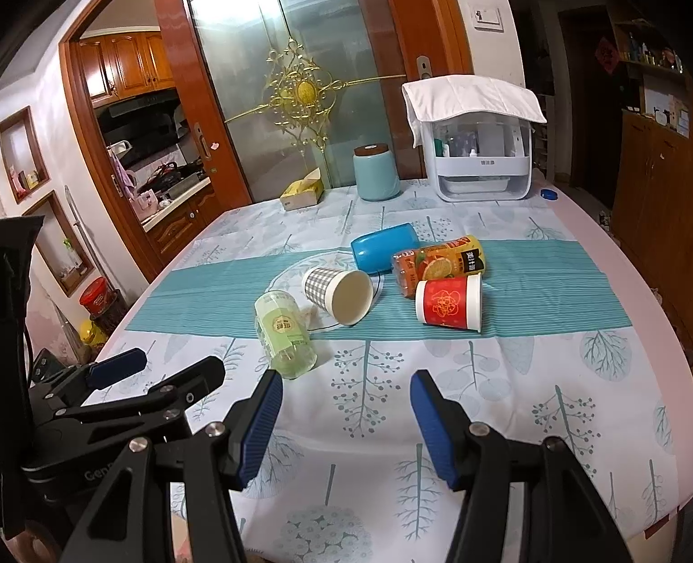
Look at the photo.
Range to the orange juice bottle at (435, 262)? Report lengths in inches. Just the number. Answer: 13.9
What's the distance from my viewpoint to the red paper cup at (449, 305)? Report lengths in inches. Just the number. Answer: 11.6
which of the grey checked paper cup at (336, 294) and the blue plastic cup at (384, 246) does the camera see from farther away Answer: blue plastic cup
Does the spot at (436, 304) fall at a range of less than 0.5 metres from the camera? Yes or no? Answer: yes
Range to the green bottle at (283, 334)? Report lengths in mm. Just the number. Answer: 301
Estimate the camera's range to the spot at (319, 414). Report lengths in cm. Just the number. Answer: 27.3
